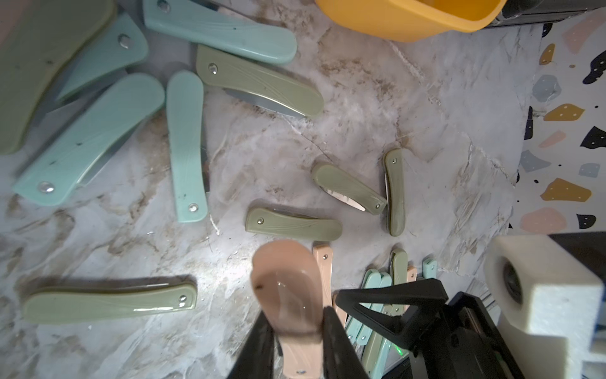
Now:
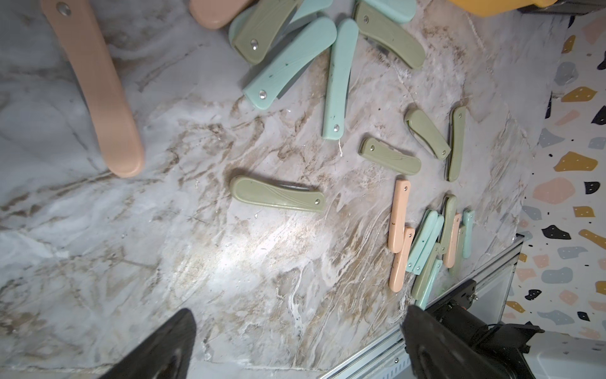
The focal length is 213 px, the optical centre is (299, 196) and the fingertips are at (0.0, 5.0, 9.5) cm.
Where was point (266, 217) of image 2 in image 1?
[109, 325]
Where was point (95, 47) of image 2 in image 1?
out of view
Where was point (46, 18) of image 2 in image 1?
out of view
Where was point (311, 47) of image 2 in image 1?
[121, 115]
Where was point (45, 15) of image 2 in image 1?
out of view
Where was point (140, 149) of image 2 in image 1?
out of view
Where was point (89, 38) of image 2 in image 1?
out of view
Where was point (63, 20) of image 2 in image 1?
out of view
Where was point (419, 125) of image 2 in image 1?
[332, 182]
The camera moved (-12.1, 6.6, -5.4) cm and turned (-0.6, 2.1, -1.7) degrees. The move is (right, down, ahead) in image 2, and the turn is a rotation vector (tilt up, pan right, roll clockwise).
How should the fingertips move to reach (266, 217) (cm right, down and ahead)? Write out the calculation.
Match in image 1: (109, 325)
Lens distortion: small
With the camera's turn undone = (109, 325) rotated by (0.6, -2.1, 1.7) degrees = (92, 320)
Disparity in x = 92 - 266 = -174 px
Pixels from centre = 92 - 299 = -207 px
Depth = (focal length × move right - pixels from centre × move ahead) / disparity = (213 × (-12.1) - (-207) × (-5.4)) / (-174) = (-2577.3 - 1117.8) / (-174) = -3695.1 / (-174) = 21.2 cm
Right of the camera = (x - centre x) × depth / focal length = (266 - 299) × 21.2 / 213 = -3.3 cm
Down from the camera = (y - centre y) × depth / focal length = (217 - 196) × 21.2 / 213 = 2.1 cm
From the fingertips = (right, down, depth) - fingertips = (-3.3, 2.1, 21.2) - (0.0, 5.0, 9.5) = (-3.3, -2.9, 11.7) cm
Is that point where the fingertips would close? no
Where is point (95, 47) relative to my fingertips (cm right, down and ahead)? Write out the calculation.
Match in image 1: out of view, so can't triangulate
Depth by eye ≈ 12.5 cm
Right of the camera ≈ -11.9 cm
Down from the camera ≈ -8.2 cm
From the fingertips = (right, down, depth) - fingertips = (-11.9, -8.2, 12.5) - (0.0, 5.0, 9.5) = (-11.9, -13.2, 3.0) cm
Is that point where the fingertips would close? no
